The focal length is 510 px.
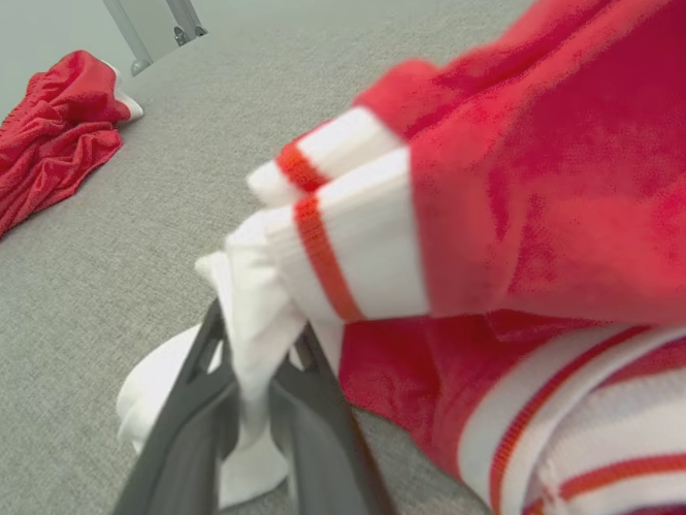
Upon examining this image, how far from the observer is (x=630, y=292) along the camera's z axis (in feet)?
0.267

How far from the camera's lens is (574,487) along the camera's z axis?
0.330 feet

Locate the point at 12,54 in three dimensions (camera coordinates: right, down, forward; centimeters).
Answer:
(-50.7, -31.9, 70.6)

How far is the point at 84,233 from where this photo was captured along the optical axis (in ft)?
0.857

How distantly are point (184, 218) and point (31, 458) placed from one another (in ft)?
0.403

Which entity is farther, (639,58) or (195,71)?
(195,71)

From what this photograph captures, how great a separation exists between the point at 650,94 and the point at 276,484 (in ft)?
0.386

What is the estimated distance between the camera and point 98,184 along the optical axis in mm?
298

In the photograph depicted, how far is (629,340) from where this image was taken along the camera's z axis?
0.102 metres

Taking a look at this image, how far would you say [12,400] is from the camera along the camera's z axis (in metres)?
0.192

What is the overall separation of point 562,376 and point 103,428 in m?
0.144

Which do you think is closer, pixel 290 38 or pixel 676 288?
pixel 676 288

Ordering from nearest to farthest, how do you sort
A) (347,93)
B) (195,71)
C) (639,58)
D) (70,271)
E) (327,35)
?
(639,58) < (70,271) < (347,93) < (327,35) < (195,71)

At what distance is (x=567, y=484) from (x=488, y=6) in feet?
0.911

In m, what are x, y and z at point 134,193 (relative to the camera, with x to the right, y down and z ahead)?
(-0.116, -0.036, 0.272)

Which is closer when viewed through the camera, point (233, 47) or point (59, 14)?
point (233, 47)

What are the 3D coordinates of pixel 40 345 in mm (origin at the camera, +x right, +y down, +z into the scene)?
(-136, 40, 209)

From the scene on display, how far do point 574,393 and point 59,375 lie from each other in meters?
0.184

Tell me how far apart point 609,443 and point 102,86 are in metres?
0.340

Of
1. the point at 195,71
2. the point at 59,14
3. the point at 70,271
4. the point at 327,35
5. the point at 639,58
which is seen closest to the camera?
the point at 639,58

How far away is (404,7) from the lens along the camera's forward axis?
0.351 metres

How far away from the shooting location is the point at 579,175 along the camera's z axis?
7.7 centimetres

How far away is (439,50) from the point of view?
276 mm
